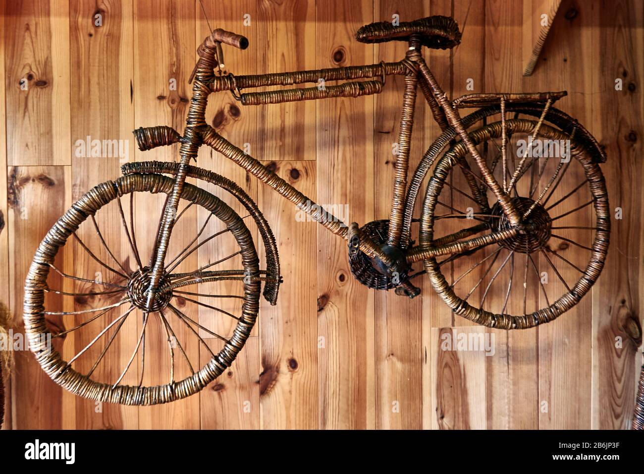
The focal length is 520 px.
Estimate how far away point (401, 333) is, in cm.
97.5
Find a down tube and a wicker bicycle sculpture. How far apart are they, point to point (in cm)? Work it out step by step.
Down tube: pixel (288, 191), depth ≈ 81.1 cm
Wicker bicycle sculpture: pixel (375, 246), depth ≈ 82.6 cm
Gap across the image ≈ 16.4 cm
Depth gap = 82.6 - 81.1 = 1.5 cm
Straight-line distance = √(gap across the image² + depth gap²) = √(16.4² + 1.5²) = 16.5 cm
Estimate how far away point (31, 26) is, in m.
0.90
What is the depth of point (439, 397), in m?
0.99
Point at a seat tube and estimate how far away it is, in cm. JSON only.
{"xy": [402, 160], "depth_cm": 82.6}
